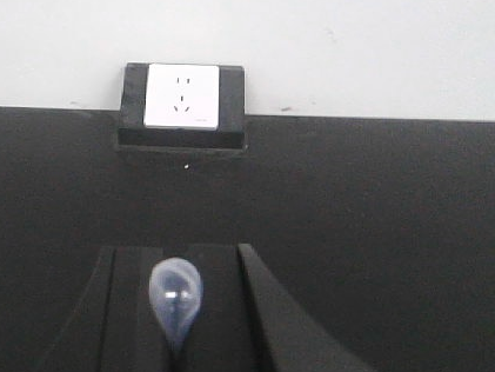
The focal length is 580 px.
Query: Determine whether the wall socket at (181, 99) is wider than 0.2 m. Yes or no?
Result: No.
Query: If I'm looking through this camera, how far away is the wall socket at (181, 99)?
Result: Approx. 68.3 cm.
